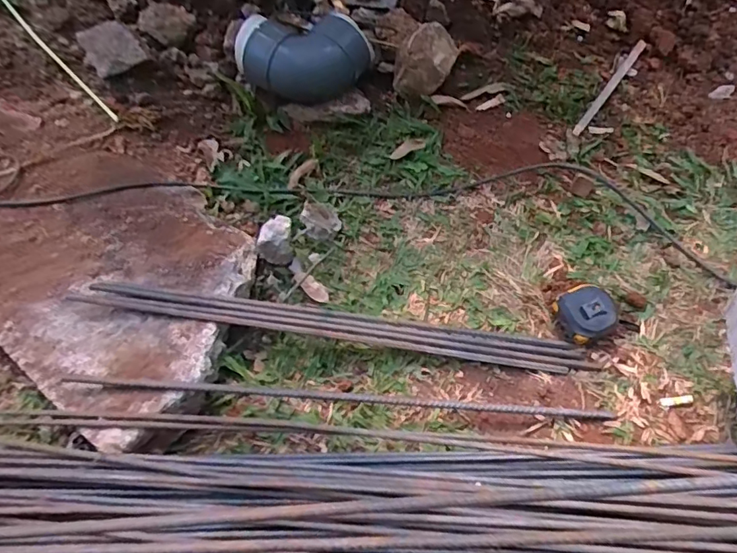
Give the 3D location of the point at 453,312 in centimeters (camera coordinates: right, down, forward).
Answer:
(13.0, 5.5, 75.2)

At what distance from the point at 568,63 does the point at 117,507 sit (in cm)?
110.1

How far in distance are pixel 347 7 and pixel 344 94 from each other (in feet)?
0.777

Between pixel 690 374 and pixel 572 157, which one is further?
pixel 572 157

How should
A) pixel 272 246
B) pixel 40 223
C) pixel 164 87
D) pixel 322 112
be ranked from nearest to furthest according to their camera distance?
pixel 272 246
pixel 40 223
pixel 322 112
pixel 164 87

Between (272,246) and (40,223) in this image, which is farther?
(40,223)

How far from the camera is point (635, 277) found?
0.717m

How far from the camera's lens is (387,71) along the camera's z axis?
116.1 cm

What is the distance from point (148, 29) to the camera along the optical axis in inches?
47.74

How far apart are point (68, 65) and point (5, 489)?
873mm

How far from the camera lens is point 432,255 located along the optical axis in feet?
2.726

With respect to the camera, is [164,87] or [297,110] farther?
[164,87]

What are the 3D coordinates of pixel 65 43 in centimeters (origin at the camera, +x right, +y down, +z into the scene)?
(-62.5, -49.2, 120.8)

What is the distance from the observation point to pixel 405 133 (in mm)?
1029

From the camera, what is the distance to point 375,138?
1.030 meters

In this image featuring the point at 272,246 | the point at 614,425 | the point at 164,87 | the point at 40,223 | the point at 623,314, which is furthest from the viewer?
the point at 164,87

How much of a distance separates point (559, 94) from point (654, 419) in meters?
0.681

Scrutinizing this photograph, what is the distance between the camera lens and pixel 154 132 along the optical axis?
1130mm

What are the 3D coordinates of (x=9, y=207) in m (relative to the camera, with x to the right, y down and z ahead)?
(-0.612, -0.118, 1.006)

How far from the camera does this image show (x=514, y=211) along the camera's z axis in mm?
849

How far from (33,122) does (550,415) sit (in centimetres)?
114.2

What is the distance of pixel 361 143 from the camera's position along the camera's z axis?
103.4cm

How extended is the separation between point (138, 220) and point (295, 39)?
450mm
